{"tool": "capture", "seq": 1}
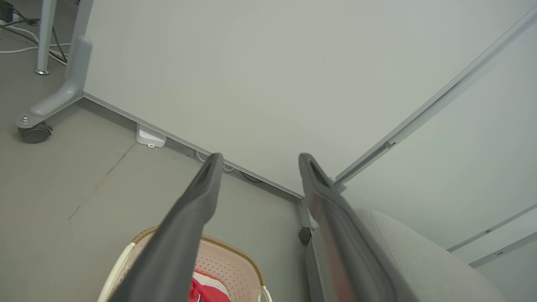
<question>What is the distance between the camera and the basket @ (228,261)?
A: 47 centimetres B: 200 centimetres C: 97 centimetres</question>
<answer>A</answer>
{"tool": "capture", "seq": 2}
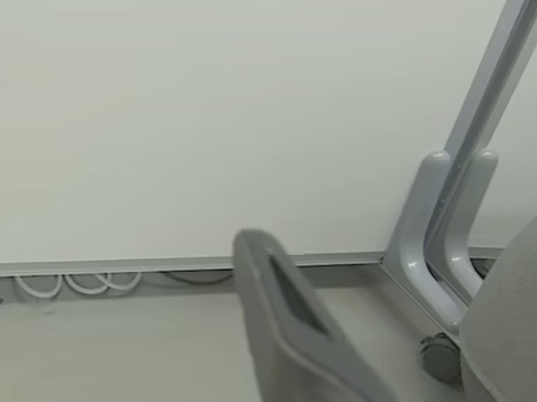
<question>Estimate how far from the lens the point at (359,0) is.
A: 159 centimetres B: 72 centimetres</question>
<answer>B</answer>
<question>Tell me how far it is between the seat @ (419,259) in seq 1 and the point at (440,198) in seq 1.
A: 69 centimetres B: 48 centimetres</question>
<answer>A</answer>
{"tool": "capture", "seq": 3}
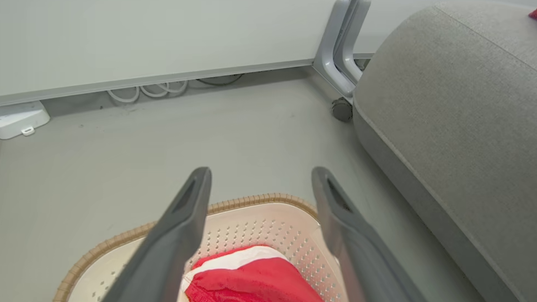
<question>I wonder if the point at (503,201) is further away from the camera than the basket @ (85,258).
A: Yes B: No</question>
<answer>A</answer>
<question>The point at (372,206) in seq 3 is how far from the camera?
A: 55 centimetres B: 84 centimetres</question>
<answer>A</answer>
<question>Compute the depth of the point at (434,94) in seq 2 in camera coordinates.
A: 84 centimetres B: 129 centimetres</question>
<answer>A</answer>
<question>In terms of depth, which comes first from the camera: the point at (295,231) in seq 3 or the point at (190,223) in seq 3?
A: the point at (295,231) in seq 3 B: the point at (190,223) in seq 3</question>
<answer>B</answer>
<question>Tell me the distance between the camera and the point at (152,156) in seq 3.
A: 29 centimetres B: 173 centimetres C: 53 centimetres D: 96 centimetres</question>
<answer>C</answer>
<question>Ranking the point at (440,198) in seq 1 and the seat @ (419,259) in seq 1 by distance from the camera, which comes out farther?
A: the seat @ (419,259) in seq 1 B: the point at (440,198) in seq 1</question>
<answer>B</answer>
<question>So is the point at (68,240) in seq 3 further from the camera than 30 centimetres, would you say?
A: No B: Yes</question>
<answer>B</answer>
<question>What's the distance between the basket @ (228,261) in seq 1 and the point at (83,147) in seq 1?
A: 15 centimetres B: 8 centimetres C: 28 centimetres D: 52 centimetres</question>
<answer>D</answer>
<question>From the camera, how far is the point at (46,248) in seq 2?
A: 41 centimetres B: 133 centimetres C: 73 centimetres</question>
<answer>C</answer>
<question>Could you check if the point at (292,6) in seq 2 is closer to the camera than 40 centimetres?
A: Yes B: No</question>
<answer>B</answer>
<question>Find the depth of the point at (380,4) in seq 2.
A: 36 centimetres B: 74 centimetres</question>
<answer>B</answer>
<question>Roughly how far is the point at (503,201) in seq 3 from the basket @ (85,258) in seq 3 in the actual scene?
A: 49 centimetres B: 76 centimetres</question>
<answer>A</answer>
